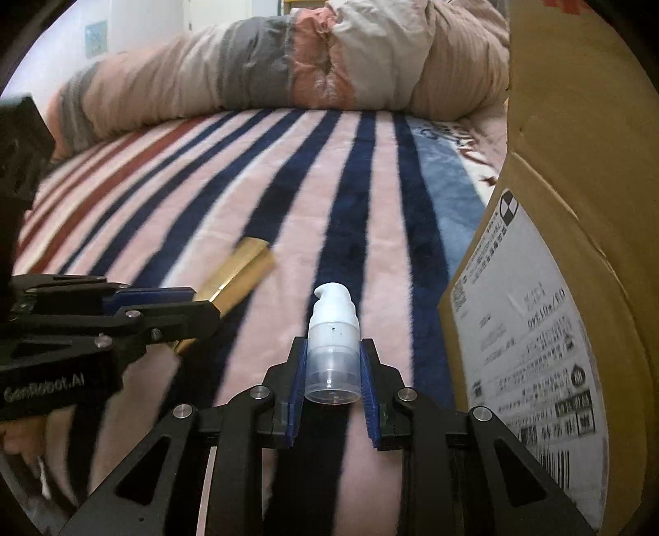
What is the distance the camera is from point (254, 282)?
0.491ft

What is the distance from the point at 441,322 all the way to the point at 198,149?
1.213 feet

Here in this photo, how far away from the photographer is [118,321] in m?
0.07

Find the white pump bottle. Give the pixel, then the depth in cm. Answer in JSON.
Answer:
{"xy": [332, 330], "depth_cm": 11.1}

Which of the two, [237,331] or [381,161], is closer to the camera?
[237,331]

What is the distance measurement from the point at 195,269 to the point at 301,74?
426mm

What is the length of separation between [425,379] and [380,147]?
0.964 feet

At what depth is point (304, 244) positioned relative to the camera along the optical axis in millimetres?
177

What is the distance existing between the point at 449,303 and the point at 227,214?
0.595ft

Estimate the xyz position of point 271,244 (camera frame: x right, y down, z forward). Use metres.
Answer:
(-0.041, -0.026, 0.176)

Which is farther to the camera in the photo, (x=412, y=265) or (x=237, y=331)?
(x=412, y=265)

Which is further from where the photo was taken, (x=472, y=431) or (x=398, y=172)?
(x=398, y=172)

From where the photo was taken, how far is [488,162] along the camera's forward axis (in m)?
0.31

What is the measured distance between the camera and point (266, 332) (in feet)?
0.44

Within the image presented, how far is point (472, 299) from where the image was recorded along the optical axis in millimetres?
101

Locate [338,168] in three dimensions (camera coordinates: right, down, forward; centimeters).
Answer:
(1.0, -12.0, 25.3)

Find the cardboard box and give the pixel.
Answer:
(556, 248)

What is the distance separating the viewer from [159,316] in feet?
0.31

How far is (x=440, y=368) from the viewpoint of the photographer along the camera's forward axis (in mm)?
124
